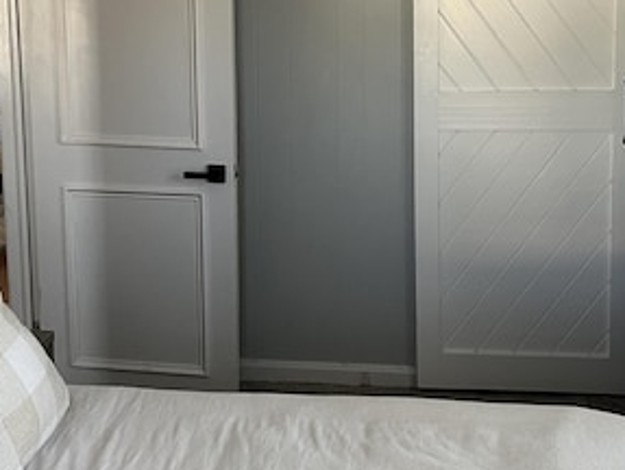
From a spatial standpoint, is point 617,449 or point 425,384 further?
point 425,384

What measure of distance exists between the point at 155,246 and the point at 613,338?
1.67 m

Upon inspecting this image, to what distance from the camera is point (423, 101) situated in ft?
12.2

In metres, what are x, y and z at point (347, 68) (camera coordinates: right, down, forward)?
(0.13, -0.61, 3.86)

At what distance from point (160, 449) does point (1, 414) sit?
0.32 metres

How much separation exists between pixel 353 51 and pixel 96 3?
92 cm

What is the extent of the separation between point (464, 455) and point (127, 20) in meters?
2.20

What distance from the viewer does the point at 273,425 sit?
7.27ft

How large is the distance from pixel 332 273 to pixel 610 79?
4.09 feet

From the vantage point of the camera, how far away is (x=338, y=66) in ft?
12.7

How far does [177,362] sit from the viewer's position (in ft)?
13.1

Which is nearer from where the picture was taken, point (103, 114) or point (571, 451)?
point (571, 451)

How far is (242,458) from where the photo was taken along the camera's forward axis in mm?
2095

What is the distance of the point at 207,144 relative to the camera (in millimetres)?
3766

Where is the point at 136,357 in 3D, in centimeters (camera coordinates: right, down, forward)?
(-65, 45, 402)

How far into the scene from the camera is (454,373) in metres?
3.99

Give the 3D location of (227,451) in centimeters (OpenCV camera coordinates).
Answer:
(-16, 41, 212)

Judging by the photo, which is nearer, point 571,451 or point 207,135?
point 571,451

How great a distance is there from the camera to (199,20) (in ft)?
12.0

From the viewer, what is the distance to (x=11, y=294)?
13.0ft

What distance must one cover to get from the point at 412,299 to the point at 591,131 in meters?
0.92
